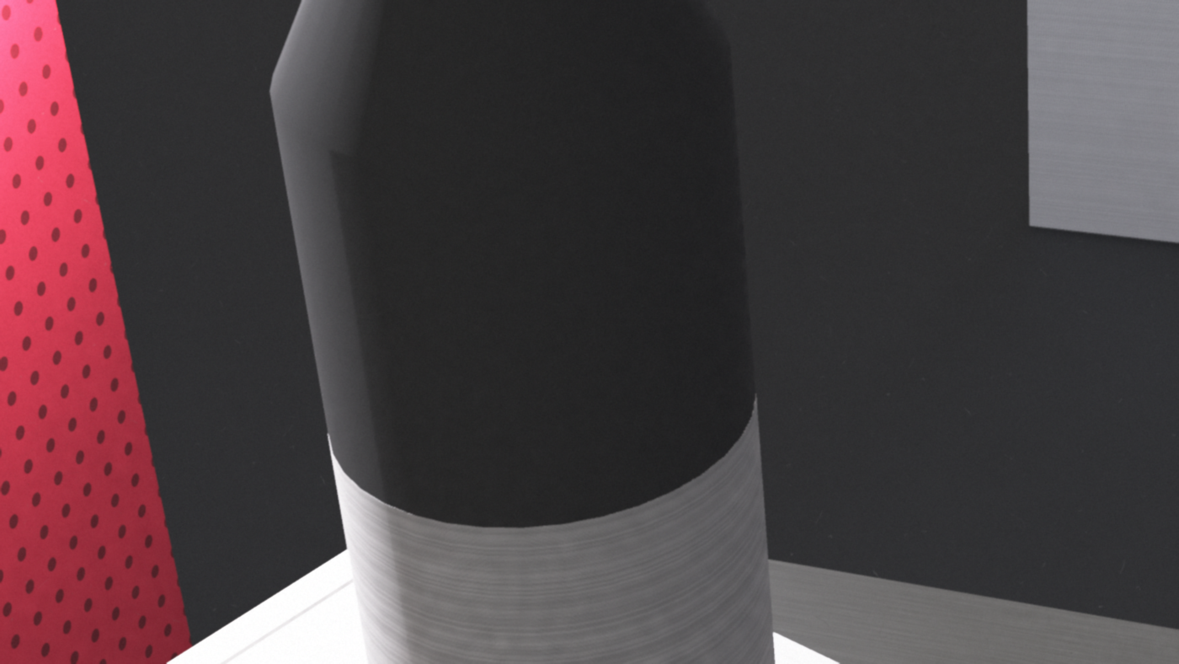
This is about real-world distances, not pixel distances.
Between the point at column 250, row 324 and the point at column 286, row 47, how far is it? 9.7ft
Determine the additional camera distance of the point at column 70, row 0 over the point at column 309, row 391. 3.9ft
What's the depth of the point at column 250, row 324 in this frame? 11.2ft
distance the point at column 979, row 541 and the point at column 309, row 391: 2.9ft
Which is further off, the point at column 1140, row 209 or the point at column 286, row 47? The point at column 1140, row 209
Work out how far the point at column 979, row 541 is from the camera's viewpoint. 9.3ft
